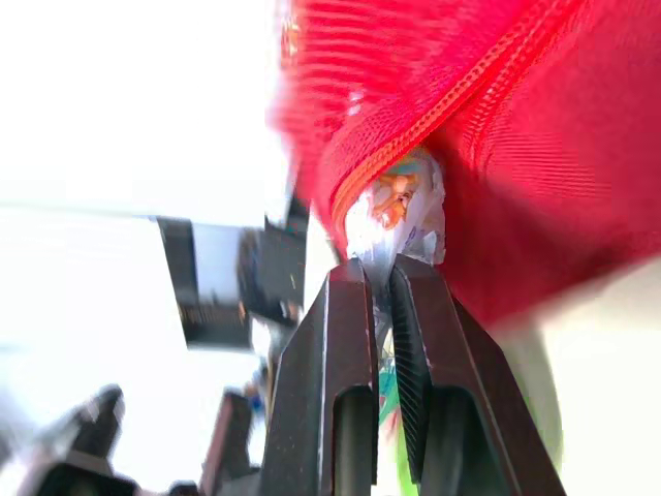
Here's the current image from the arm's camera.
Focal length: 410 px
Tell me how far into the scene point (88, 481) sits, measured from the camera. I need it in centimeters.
Close to 15.7 centimeters.

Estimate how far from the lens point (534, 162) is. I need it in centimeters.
Estimated at 8.6 centimeters.

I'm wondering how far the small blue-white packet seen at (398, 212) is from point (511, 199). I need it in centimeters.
They're about 2.9 centimeters apart.

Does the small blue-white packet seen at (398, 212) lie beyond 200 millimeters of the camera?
No.

